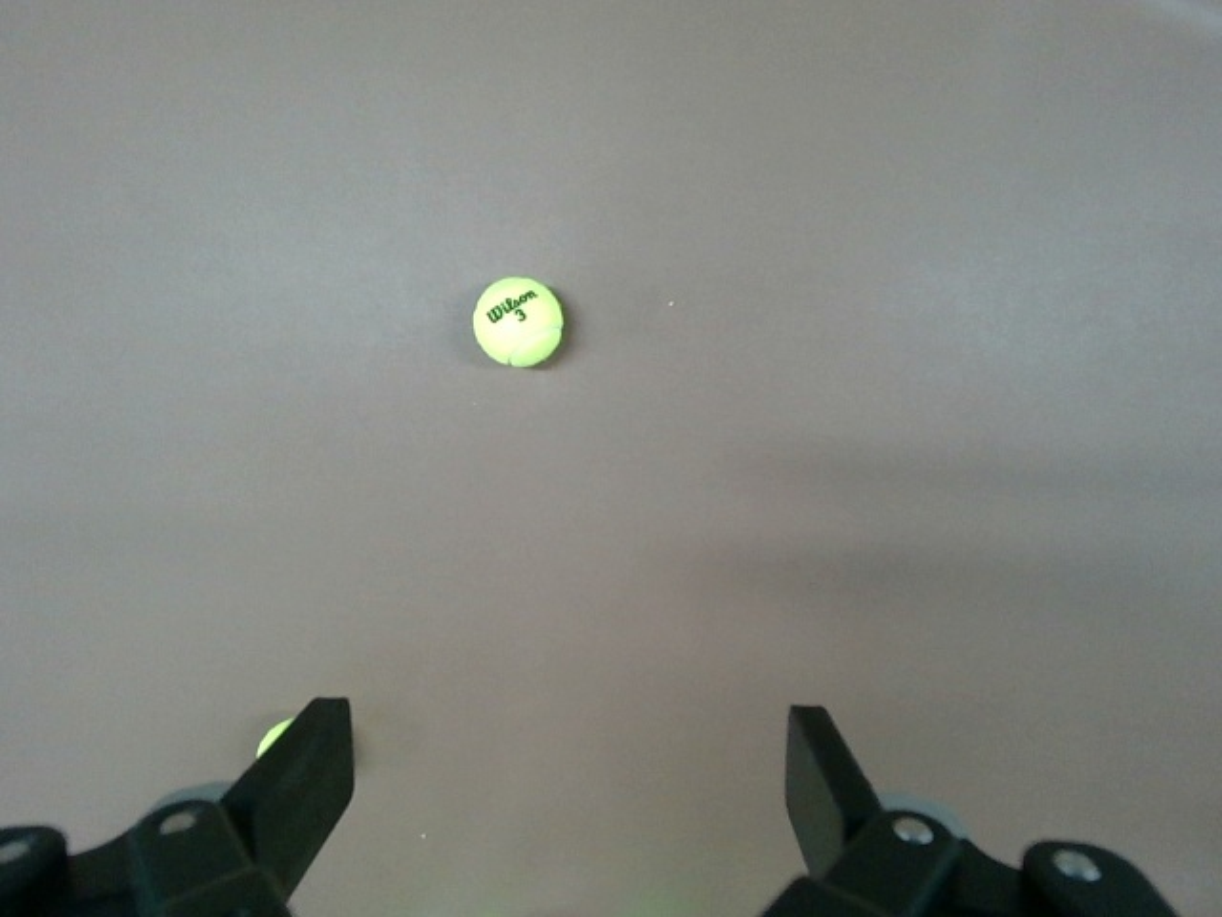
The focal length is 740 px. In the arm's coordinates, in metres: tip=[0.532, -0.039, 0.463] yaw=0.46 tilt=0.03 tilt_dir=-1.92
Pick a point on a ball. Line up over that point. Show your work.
Ball: at (520, 321)
Going straight down, the gripper lands at: (616, 481)
Offset right in the image ~ -0.067 m
Offset up in the image ~ 0.128 m
Image right, in the arm's axes = (cos(yaw), sin(yaw)) = (cos(0.46), sin(0.46)) = (0.896, 0.444)
Image up, in the arm's axes = (-sin(yaw), cos(yaw)) = (-0.444, 0.896)
Move = offset right * image right + offset up * image up = -0.067 * (0.896, 0.444) + 0.128 * (-0.444, 0.896) = (-0.117, 0.085) m
Target = tip + move = (0.532, -0.039) + (-0.117, 0.085) = (0.415, 0.046) m
Length of the move = sqrt((-0.117)**2 + 0.085**2) = 0.145 m
Lined up already (within 0.02 m)? 0.145 >= 0.02, so no
